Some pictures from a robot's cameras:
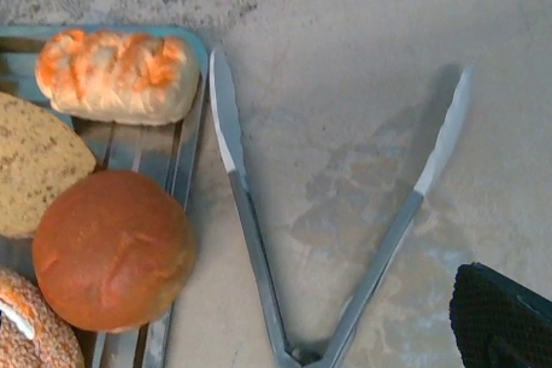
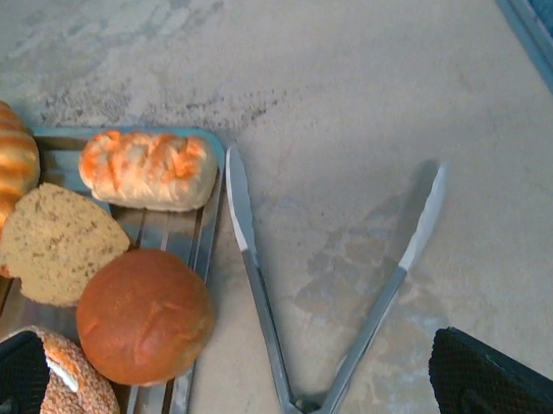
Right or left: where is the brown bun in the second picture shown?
left
